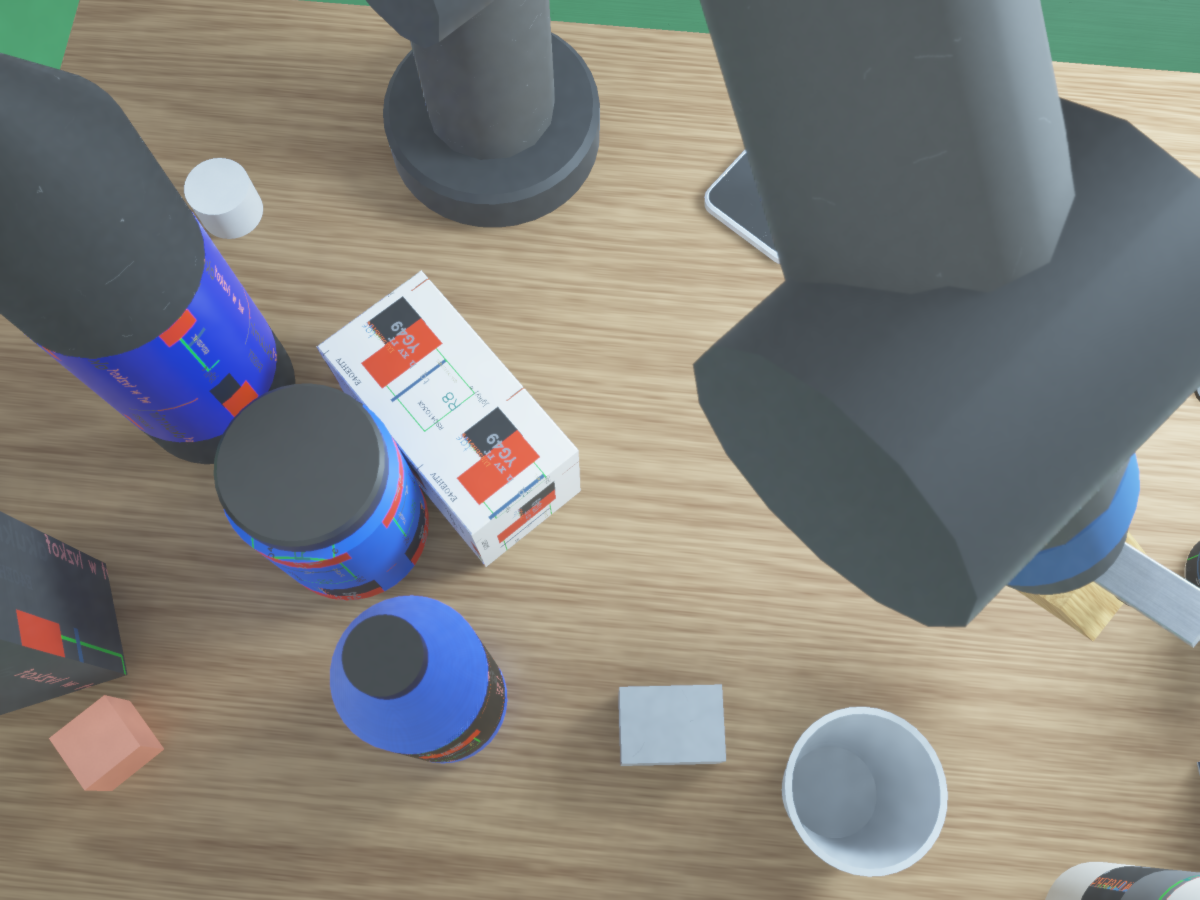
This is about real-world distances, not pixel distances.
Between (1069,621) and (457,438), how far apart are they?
0.291m

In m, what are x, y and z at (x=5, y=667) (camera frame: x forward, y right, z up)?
(0.502, -0.266, -0.097)

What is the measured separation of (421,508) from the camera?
0.582m

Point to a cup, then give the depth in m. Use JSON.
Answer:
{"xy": [865, 791], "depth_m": 0.568}

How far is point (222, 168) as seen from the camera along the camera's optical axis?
647mm

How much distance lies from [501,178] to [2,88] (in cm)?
30.5

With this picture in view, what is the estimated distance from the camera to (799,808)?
565mm

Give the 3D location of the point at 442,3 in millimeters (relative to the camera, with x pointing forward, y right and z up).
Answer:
(471, -66, 188)

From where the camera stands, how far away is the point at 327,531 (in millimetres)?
486

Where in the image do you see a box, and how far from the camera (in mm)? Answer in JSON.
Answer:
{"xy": [455, 416], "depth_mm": 552}

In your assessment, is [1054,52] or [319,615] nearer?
[319,615]

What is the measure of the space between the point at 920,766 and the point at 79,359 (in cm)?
41.3

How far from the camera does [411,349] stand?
0.563m

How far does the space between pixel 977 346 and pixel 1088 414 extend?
3.2cm

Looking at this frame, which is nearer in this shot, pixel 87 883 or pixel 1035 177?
pixel 1035 177

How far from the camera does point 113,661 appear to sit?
1.882 feet

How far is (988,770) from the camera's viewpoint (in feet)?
1.886

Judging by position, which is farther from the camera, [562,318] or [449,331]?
[562,318]

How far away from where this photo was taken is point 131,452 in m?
0.625
